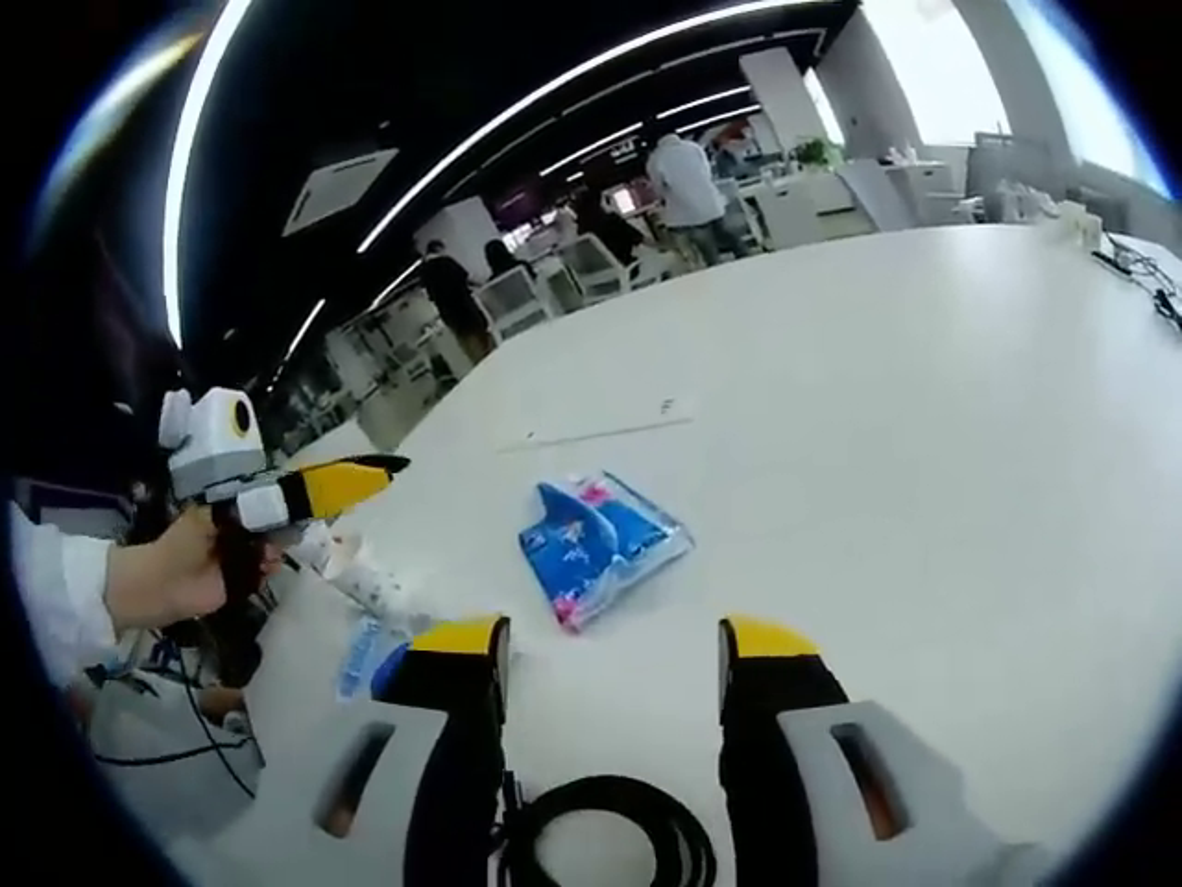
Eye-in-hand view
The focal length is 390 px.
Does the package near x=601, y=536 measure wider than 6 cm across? yep
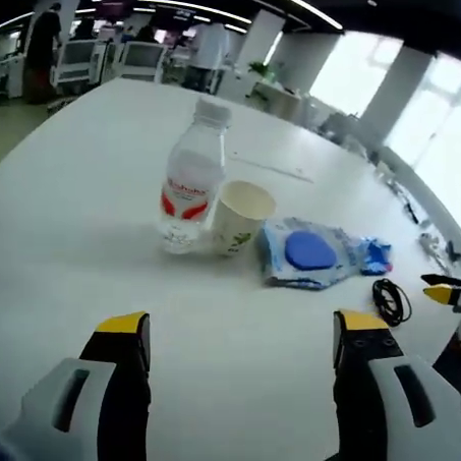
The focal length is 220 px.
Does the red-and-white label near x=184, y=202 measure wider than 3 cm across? yep
